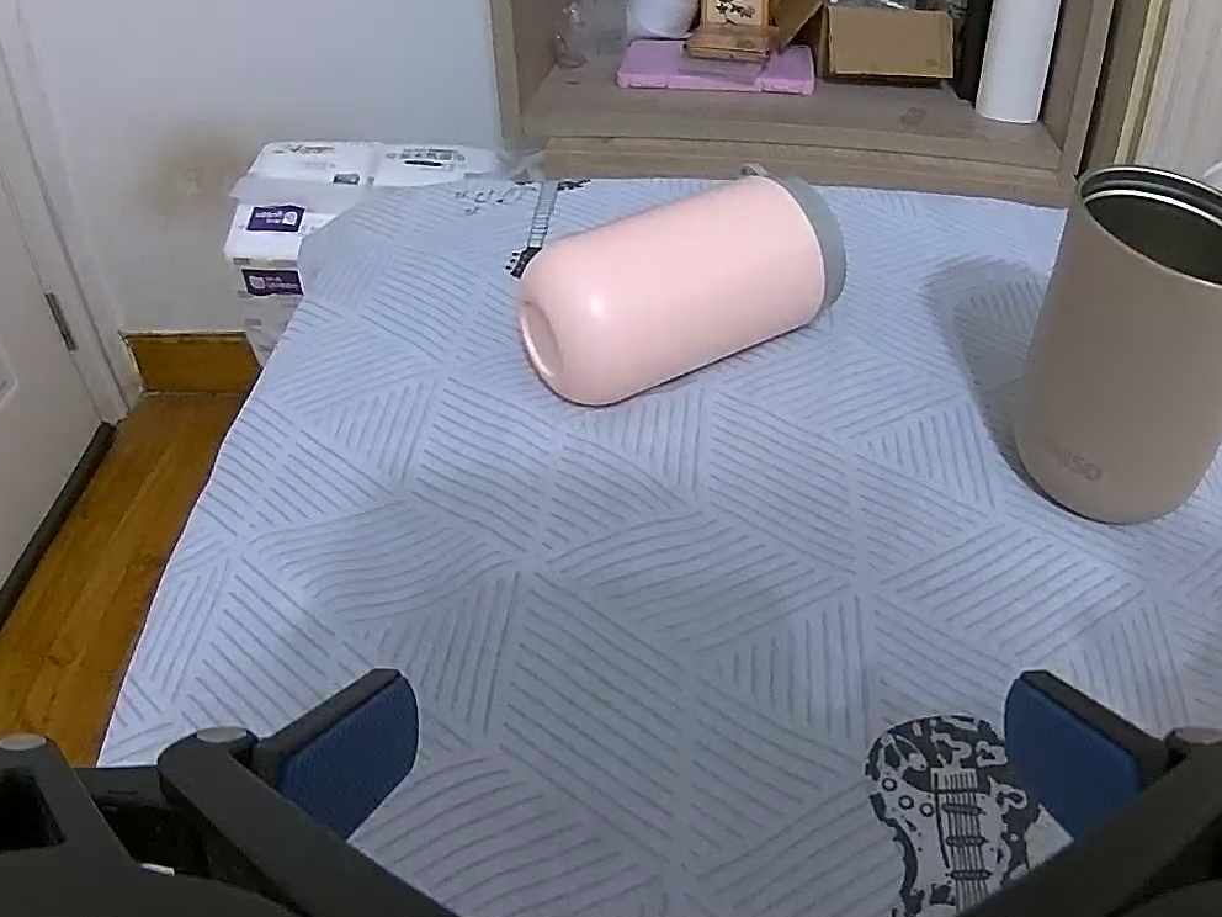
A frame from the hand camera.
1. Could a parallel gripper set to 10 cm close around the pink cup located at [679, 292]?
yes
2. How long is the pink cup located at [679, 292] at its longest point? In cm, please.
12.2 cm
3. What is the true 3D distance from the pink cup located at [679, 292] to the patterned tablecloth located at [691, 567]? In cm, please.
9.6 cm
